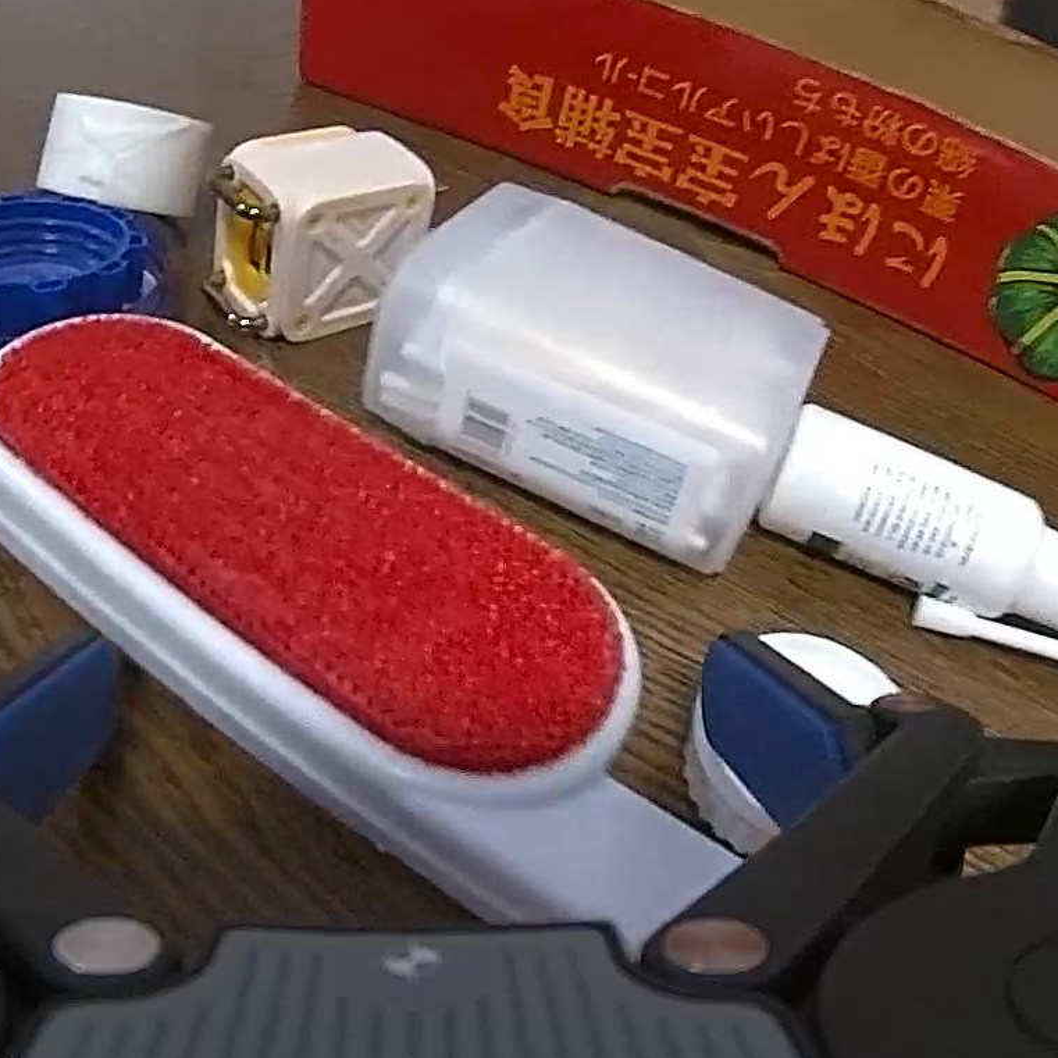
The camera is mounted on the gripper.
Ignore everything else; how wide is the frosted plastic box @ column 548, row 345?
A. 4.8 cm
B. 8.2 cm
B
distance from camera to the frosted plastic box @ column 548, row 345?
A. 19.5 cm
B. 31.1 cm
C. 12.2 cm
A
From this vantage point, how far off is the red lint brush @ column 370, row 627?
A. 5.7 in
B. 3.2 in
A
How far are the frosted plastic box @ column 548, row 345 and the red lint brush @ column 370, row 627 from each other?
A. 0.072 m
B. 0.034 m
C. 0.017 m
A
